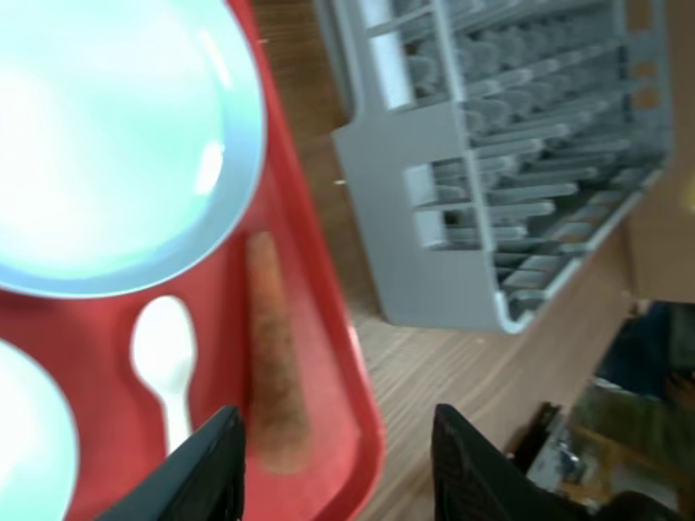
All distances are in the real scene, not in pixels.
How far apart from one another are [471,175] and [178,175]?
0.17 m

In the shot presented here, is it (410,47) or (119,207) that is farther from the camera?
(410,47)

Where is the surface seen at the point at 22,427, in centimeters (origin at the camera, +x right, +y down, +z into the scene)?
(-13.6, 7.0, 19.3)

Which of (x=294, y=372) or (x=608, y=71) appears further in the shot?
(x=608, y=71)

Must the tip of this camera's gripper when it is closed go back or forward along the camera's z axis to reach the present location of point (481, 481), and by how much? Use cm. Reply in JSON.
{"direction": "back", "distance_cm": 3.2}

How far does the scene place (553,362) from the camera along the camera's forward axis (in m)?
0.61

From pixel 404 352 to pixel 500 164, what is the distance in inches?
8.12

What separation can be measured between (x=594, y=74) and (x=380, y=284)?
486 mm

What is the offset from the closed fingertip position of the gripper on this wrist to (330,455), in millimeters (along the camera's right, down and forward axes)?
(-10, 108, 247)

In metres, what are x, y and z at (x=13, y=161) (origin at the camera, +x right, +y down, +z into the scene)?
(-0.148, -0.044, 0.204)

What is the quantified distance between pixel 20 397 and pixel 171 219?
0.11m

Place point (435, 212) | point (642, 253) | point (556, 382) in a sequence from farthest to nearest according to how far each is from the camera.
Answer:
point (642, 253) → point (556, 382) → point (435, 212)

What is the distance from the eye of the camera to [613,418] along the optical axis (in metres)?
2.43

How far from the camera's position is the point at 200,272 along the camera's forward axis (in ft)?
0.88

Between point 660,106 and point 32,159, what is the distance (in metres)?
0.69

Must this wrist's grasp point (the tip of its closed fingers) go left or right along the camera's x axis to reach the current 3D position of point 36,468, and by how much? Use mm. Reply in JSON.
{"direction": "left", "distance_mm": 130}

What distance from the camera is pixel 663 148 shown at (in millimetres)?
621

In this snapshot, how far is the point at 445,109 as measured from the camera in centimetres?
27.7

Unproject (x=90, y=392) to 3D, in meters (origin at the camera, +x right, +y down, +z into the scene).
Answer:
(-0.127, 0.065, 0.229)

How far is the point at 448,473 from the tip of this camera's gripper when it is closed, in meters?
0.03

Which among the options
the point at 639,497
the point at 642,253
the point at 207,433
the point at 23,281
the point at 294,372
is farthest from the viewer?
the point at 642,253

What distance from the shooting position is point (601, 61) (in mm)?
625

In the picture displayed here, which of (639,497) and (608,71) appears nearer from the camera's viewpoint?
(639,497)

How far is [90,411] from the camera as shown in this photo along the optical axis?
0.23 meters

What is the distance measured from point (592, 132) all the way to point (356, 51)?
1.611 ft

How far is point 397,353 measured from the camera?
15.52 inches

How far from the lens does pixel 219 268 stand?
0.27m
